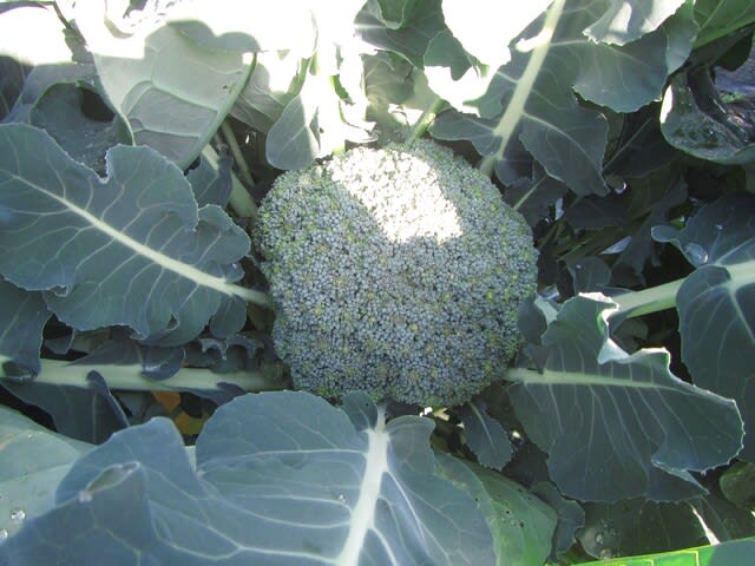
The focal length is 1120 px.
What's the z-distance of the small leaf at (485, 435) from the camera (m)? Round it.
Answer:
0.62 metres
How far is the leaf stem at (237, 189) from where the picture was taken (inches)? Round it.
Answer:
26 inches
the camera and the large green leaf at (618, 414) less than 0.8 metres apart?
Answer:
yes
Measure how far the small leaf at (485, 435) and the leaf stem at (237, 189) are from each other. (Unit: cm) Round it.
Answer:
20 centimetres
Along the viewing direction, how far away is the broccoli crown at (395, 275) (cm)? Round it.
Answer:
61 centimetres
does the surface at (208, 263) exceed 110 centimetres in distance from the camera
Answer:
no
